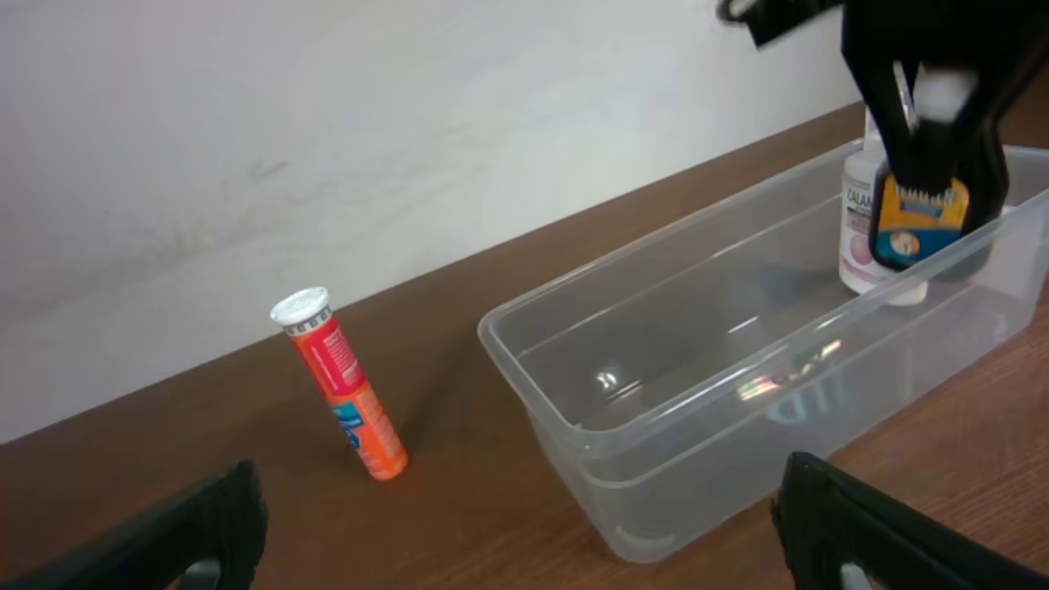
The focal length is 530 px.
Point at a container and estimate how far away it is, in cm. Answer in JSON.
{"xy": [697, 359], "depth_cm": 37.0}
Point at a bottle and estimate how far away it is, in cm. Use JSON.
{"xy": [861, 272], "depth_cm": 37.2}
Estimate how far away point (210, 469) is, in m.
0.417
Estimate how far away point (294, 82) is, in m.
0.509
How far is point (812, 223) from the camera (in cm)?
37.0
